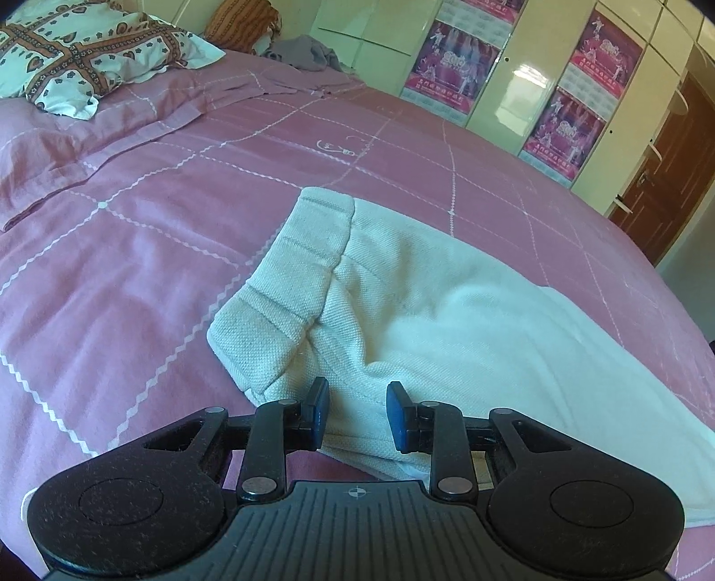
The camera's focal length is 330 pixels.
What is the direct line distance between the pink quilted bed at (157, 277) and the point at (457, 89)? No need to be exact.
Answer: 1914 mm
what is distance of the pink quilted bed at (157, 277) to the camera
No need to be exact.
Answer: 187 mm
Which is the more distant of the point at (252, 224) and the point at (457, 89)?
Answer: the point at (457, 89)
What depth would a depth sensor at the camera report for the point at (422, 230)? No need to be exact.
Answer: 270 mm
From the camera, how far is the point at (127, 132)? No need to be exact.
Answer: 300 mm
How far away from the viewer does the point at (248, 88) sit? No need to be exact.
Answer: 529 mm
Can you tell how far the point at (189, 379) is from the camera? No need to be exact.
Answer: 149 mm
